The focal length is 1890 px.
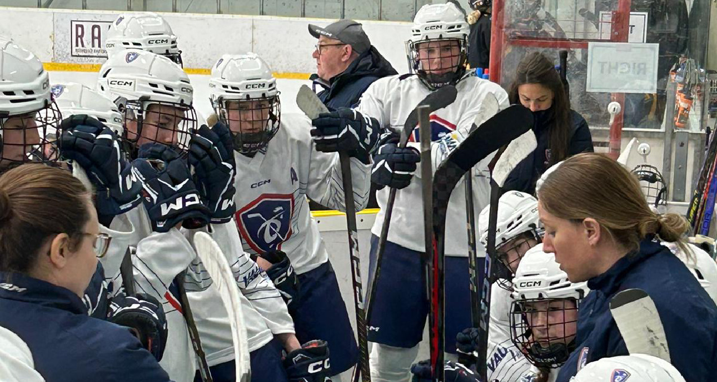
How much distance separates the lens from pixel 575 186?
317cm

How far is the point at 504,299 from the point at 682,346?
200 cm

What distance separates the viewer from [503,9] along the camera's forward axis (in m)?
8.23

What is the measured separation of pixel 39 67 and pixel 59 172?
0.87 meters

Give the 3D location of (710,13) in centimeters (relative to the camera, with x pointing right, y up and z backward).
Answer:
(153, 77, -823)

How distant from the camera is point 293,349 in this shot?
180 inches

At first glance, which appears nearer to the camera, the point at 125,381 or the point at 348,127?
the point at 125,381

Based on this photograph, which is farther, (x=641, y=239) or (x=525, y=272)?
(x=525, y=272)

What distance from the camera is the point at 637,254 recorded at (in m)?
3.10

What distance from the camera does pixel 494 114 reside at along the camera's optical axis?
464cm

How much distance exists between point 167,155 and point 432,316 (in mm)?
856

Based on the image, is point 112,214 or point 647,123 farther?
point 647,123

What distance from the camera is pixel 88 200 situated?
263 centimetres

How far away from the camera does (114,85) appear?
13.5ft

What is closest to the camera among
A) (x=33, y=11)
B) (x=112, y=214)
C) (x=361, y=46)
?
(x=112, y=214)

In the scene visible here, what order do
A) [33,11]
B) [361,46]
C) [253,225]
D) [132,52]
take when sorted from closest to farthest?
[132,52], [253,225], [361,46], [33,11]

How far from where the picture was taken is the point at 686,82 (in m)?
8.20

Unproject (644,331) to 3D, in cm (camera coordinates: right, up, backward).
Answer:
(40, -19, -262)

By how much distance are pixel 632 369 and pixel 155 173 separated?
1610 mm

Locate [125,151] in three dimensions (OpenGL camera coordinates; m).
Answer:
(-0.51, 0.09, -4.11)

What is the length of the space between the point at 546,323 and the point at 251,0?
1458cm

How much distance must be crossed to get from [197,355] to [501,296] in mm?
1189

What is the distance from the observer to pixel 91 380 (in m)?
2.36
